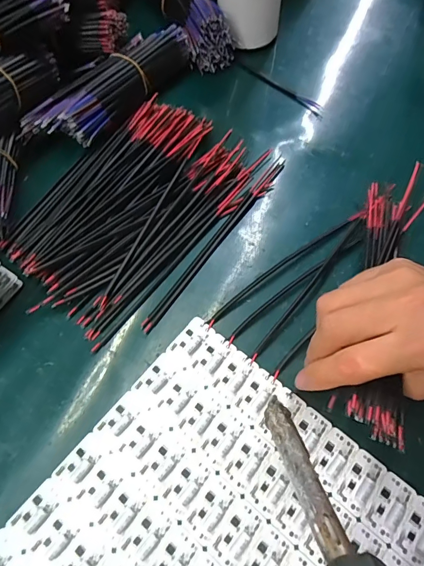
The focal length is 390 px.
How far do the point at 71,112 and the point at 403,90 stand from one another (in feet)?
1.041

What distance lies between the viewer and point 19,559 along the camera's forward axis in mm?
224

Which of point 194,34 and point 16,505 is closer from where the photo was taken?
point 16,505

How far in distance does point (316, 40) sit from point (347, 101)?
0.307 ft

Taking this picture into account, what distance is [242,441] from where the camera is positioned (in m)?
0.250

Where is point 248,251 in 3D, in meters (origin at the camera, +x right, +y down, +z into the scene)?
(0.029, -0.025, 0.310)

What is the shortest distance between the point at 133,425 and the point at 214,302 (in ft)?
0.338

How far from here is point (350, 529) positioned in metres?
0.227

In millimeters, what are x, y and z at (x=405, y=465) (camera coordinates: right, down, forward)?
(120, 113, 240)

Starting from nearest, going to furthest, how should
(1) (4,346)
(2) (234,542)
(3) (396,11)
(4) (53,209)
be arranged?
1. (2) (234,542)
2. (1) (4,346)
3. (4) (53,209)
4. (3) (396,11)

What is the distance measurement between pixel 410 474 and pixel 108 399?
19.9cm

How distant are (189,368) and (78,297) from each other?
100mm

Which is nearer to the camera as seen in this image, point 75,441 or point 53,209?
point 75,441

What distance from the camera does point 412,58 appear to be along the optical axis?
402 millimetres

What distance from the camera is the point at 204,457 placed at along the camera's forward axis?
24.6cm

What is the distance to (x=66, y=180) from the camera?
13.66 inches

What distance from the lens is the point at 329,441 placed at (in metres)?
0.248

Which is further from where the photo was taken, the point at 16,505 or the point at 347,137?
the point at 347,137

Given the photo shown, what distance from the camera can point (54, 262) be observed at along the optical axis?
289 mm

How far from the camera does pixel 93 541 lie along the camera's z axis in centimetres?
22.7

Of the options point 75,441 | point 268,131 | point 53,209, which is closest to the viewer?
point 75,441

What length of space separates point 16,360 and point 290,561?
22.0cm

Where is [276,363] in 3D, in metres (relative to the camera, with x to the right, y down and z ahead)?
(0.045, 0.057, 0.271)
